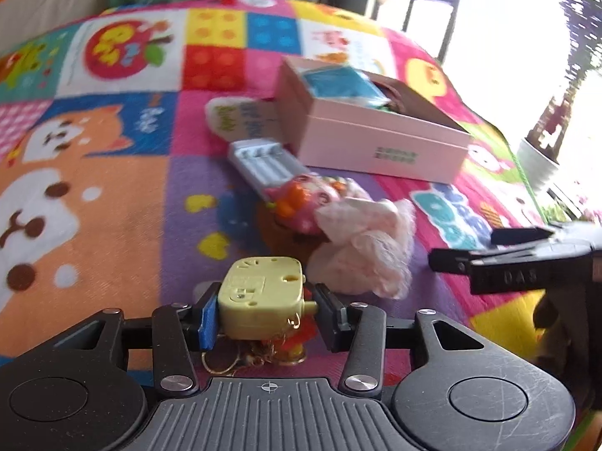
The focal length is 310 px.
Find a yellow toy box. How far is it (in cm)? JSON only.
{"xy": [261, 296], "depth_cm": 12.0}
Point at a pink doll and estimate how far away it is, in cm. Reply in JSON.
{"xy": [301, 201], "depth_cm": 19.2}
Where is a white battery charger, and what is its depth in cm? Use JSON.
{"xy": [265, 164], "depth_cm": 26.3}
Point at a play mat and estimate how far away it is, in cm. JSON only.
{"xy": [108, 208], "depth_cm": 20.3}
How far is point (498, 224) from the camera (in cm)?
27.9
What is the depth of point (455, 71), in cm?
215.2
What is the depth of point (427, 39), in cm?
235.1
